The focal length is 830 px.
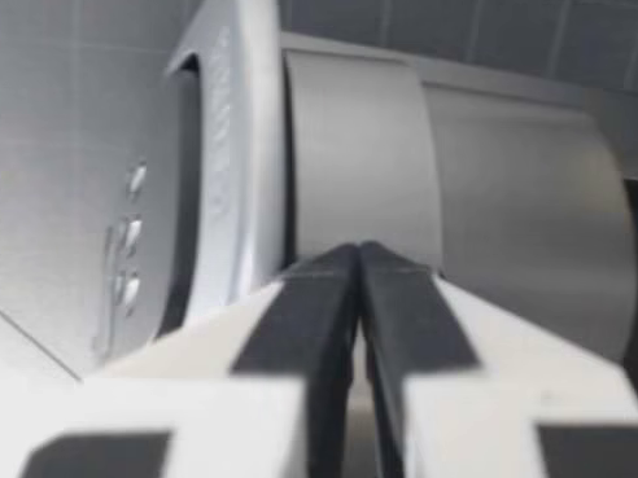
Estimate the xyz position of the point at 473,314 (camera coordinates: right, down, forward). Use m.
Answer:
(0.016, 0.008, 0.086)

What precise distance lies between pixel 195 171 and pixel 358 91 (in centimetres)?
3.5

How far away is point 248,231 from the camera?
13.4 cm

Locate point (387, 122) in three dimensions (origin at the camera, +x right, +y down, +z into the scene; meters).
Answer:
(0.013, -0.023, 0.159)

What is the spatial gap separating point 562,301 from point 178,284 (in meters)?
0.075

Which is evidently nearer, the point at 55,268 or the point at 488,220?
the point at 488,220

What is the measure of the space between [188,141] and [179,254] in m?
0.023

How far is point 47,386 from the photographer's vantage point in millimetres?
454

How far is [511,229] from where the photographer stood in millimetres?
162

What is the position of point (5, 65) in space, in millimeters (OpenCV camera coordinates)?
(-142, -79, 381)

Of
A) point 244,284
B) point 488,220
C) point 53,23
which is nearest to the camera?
point 244,284

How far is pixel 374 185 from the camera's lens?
153 millimetres

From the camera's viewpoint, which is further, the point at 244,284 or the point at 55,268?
the point at 55,268

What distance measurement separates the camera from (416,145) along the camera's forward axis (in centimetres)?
15.9

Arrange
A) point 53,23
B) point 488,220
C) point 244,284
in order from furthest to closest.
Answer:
1. point 53,23
2. point 488,220
3. point 244,284

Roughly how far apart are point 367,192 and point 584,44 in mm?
307

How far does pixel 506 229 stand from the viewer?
161 millimetres

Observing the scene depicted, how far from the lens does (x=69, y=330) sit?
44.3 cm

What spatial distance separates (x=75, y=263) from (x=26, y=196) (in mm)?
43

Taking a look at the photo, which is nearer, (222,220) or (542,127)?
(222,220)

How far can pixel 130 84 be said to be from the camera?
392 millimetres

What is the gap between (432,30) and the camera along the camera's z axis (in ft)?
1.318

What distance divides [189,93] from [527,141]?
0.071 m
